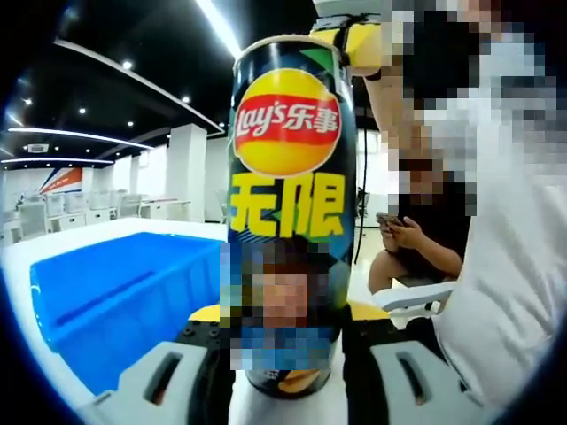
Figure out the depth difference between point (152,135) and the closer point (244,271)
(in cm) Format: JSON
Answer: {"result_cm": 366.1}
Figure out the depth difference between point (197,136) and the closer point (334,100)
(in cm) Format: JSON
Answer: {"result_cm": 378.0}
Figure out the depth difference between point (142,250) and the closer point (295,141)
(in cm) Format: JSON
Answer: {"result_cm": 16.3}
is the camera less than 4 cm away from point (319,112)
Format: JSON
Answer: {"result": false}
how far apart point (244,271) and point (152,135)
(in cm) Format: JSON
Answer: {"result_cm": 565.7}
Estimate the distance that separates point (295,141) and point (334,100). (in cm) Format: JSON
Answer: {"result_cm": 2.5}
